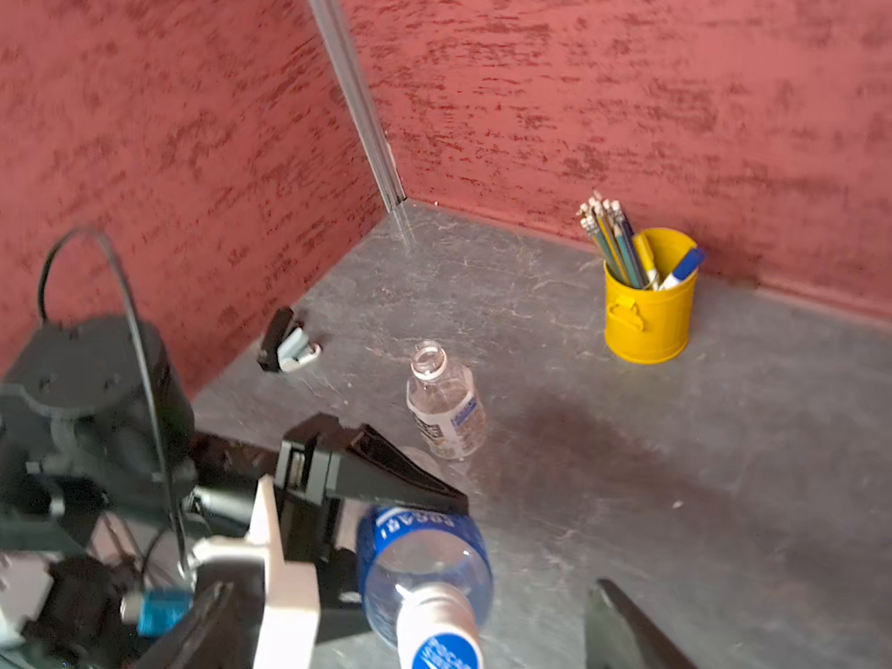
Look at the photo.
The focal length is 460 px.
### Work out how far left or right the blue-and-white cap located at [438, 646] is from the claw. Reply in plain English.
Roughly 11 millimetres to the right.

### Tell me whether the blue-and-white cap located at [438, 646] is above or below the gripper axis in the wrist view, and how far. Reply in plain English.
Just 73 millimetres down.

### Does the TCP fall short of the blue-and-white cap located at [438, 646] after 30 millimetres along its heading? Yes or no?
Yes

